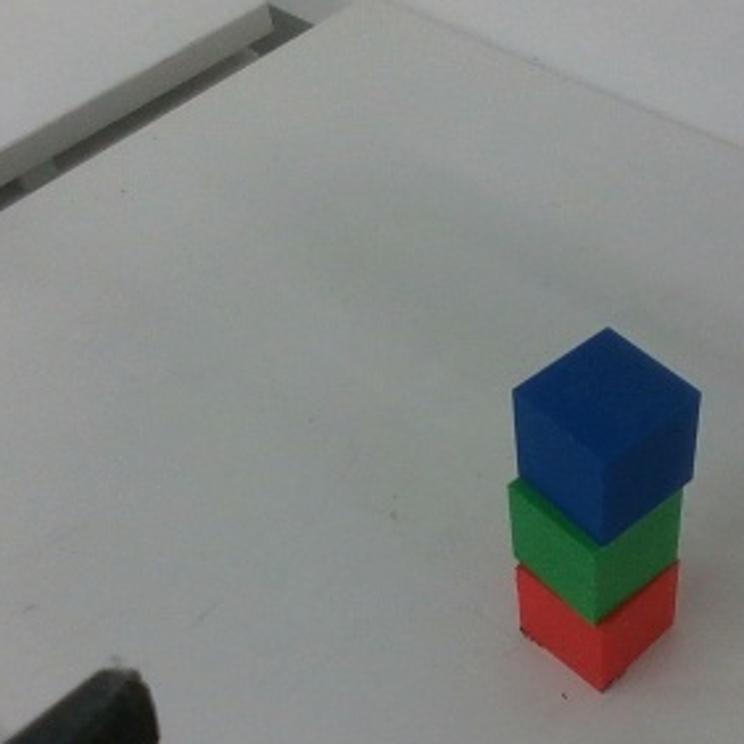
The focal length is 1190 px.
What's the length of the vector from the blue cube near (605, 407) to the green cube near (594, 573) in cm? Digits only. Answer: 7.1
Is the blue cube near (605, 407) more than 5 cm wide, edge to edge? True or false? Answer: True.
